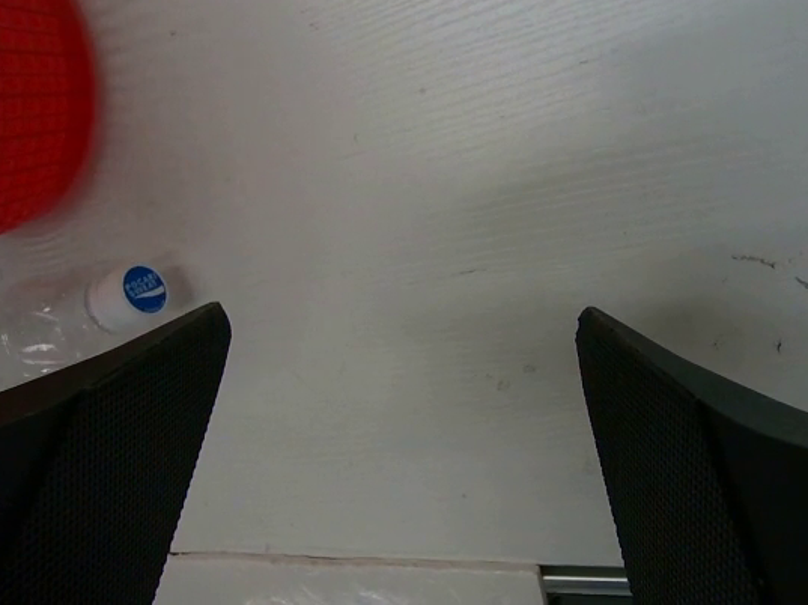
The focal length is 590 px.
> distance left right from fingers to the small stubby plastic bottle?
0.227m left
> How far should the end effector advance along its axis to be level with the small stubby plastic bottle?
0.111m
